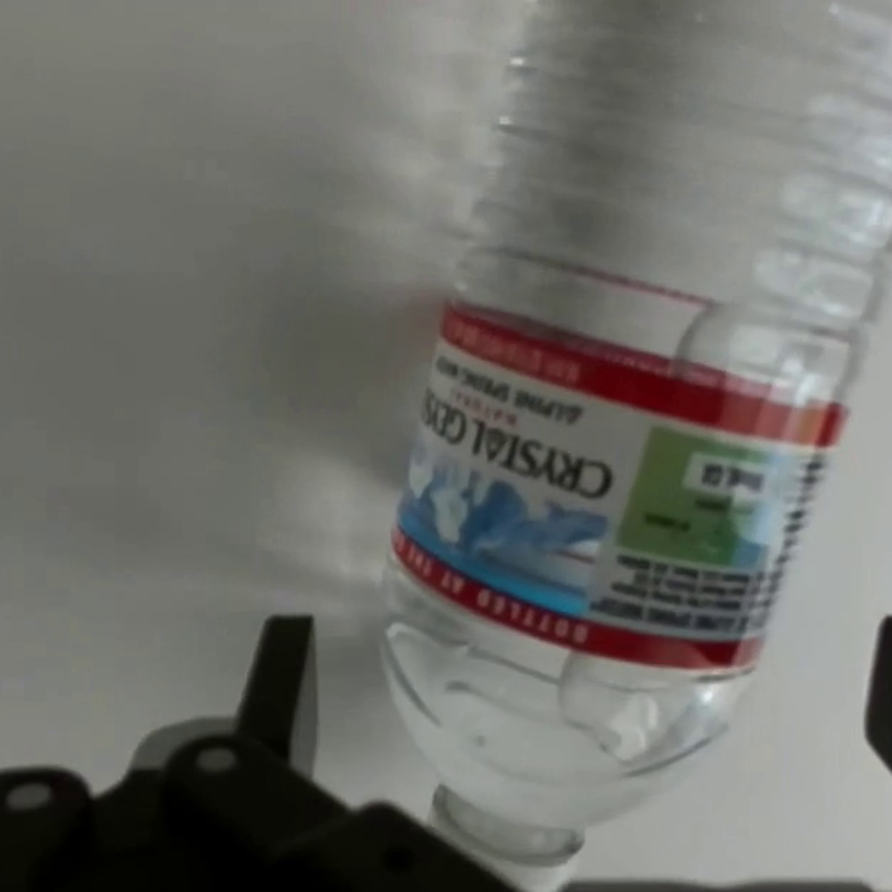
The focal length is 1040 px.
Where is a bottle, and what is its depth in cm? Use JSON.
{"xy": [714, 129], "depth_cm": 13.4}
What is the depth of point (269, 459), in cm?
19.0
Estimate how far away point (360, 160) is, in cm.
17.7
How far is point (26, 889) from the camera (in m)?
0.090
